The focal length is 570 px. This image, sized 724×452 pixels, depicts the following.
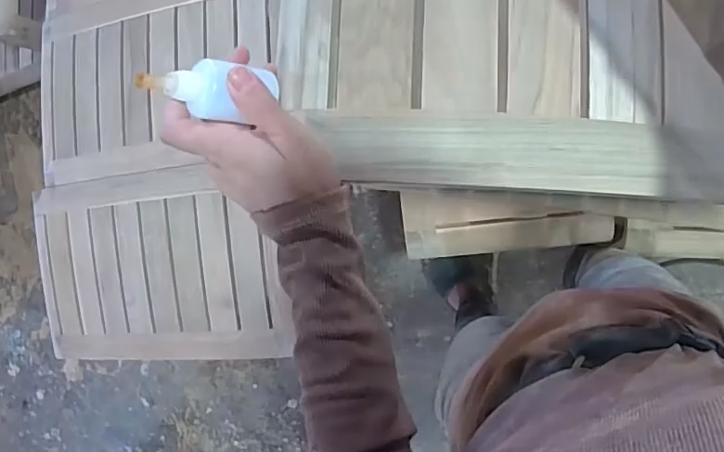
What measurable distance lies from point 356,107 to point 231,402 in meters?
1.170

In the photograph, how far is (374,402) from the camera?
0.351 metres

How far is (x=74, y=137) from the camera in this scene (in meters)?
0.871

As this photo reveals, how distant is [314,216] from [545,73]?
16.4cm

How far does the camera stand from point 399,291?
49.38 inches

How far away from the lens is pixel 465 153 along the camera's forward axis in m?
0.338

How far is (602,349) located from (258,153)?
0.253m

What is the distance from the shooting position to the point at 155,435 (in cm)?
140.5

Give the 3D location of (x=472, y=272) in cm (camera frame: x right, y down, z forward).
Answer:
(22.9, 9.6, 117.2)

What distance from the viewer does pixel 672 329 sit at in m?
0.340

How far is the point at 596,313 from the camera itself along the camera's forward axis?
1.277 ft

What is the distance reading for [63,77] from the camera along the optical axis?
0.869 metres

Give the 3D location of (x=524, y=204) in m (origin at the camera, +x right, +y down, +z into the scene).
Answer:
(0.228, -0.032, 0.786)

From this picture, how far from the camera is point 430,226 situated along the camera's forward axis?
80.7 centimetres

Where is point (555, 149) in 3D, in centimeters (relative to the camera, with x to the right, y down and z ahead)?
(11.6, -4.7, 32.9)
